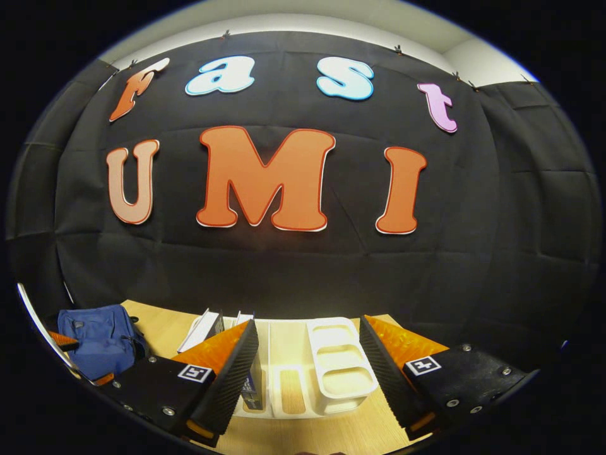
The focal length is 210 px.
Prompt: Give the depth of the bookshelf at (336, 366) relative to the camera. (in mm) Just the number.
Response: 277

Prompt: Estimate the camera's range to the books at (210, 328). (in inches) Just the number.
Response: 10.9

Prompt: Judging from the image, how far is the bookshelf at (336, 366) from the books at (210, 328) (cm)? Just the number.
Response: 23.6

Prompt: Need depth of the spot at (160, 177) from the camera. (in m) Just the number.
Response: 0.495

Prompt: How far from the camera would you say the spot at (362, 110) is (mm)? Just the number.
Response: 511

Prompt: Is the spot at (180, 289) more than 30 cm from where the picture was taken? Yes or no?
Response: yes

